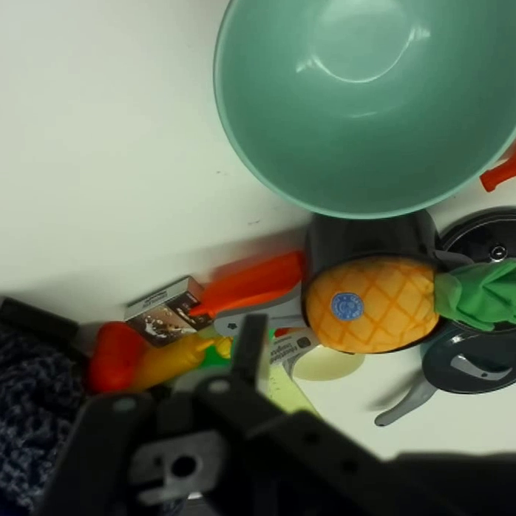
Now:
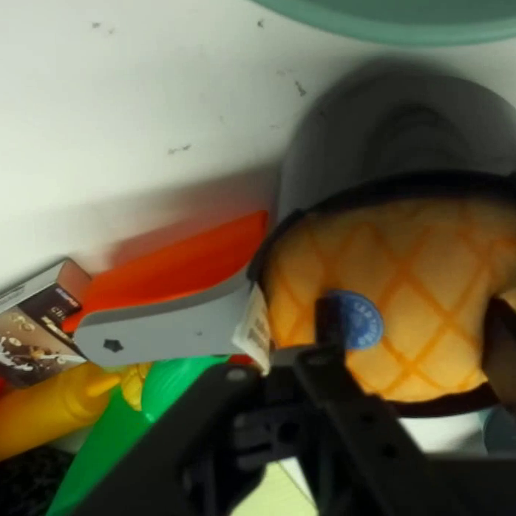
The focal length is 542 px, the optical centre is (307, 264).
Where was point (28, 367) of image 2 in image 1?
[164, 335]
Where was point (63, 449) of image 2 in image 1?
[170, 385]
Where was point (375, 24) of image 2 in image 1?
[347, 213]
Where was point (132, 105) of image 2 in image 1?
[232, 204]
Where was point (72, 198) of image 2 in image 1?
[195, 246]
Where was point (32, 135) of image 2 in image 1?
[180, 218]
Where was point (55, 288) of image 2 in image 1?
[186, 293]
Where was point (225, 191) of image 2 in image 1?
[276, 241]
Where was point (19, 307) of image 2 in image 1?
[165, 303]
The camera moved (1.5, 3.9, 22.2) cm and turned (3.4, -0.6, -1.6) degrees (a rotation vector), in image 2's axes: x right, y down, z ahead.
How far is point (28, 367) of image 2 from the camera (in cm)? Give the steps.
Same point in image 1: (164, 335)
Lens distortion: small
Corrected for the turn = (164, 335) rotated by (-3.4, 0.6, 1.6) degrees = (166, 364)
Shift in x = 166 - 28 = 138 px
Pixels from centre = 166 - 307 = -141 px
Depth = (focal length * move right - pixels from centre * move ahead) / shift = (542 * 1.5 - (-141) * 22.2) / 138 = (813 - (-3130.2)) / 138 = 3943.2 / 138 = 28.6 cm
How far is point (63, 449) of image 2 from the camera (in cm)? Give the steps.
Same point in image 1: (170, 385)
Lens distortion: small
Corrected for the turn = (170, 385) rotated by (-3.4, 0.6, 1.6) degrees = (170, 415)
Shift in x = 170 - 63 = 107 px
Pixels from centre = 170 - 307 = -137 px
Depth = (focal length * move right - pixels from centre * move ahead) / shift = (542 * 1.5 - (-137) * 22.2) / 107 = (813 - (-3041.4)) / 107 = 3854.4 / 107 = 36.0 cm
